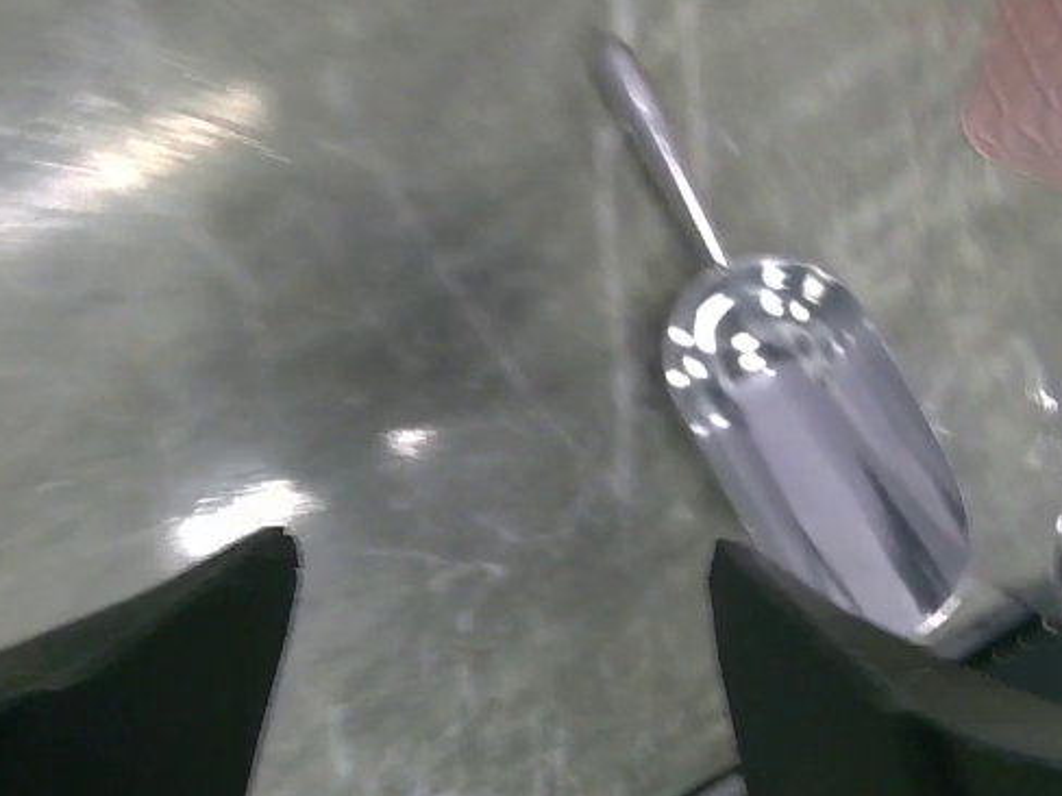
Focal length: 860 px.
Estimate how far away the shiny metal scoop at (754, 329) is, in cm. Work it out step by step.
Actual size ≈ 18.4 cm
Opposite edges: (596, 53), (926, 631)
Apparent size = √((926 - 596)² + (631 - 53)²) = 666 px
Depth = focal length × actual size / apparent size = 860 × 18.4 / 666 = 23.8 cm
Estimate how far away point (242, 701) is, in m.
0.124
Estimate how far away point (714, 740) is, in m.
0.309
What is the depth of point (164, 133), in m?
0.209
